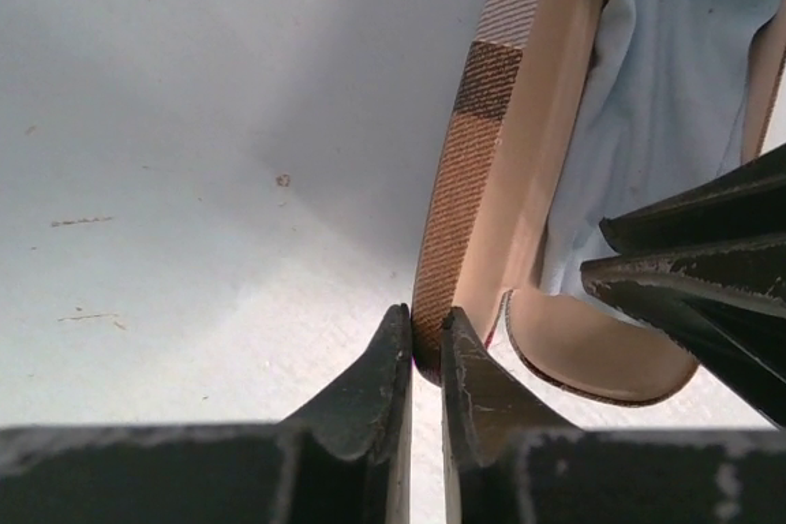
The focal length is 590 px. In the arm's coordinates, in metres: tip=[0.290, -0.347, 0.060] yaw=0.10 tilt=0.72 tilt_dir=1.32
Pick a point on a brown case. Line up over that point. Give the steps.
Brown case: pixel (612, 359)
Spot straight below the gripper: (388, 273)
Error right in the image ≈ 0.065 m
Error up in the image ≈ -0.026 m
Image right, in the arm's axes = (cos(yaw), sin(yaw)) = (cos(0.10), sin(0.10)) = (0.995, 0.100)
Image up, in the arm's axes = (-sin(yaw), cos(yaw)) = (-0.100, 0.995)
Move = error right × image right + error up × image up = 0.065 × (0.995, 0.100) + (-0.026) × (-0.100, 0.995) = (0.067, -0.019) m
Goal = tip + move = (0.290, -0.347) + (0.067, -0.019) = (0.357, -0.366) m
Distance to move = √(0.067² + (-0.019)²) = 0.070 m
Lined up before moving (within 0.02 m)? 0.070 ≥ 0.02, so no
